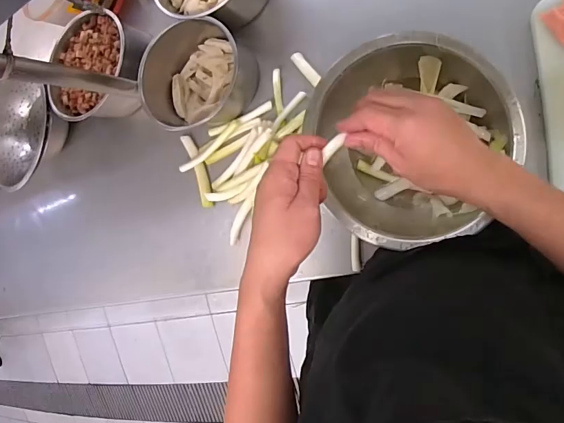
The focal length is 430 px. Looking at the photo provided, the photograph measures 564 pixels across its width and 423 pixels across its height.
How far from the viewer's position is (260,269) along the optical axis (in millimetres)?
373

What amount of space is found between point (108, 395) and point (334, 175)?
2.063 m

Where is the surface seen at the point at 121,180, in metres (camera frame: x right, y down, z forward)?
(-0.416, -0.086, 1.040)

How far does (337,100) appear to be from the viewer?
558mm

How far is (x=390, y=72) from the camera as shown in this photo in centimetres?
54.0

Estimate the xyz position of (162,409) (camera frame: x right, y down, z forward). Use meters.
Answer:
(-0.632, 0.938, 1.880)

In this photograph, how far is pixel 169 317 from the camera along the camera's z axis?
5.889 feet

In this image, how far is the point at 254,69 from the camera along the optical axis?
61.8cm

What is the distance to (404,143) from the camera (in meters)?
0.340

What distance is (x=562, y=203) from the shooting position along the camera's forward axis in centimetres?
31.8

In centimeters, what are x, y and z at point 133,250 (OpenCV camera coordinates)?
(-55.6, 13.1, 151.5)

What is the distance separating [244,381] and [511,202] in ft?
0.976

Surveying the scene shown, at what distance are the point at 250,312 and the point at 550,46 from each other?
0.495 m

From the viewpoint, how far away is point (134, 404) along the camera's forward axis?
1.958m

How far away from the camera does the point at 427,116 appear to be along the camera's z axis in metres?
0.332
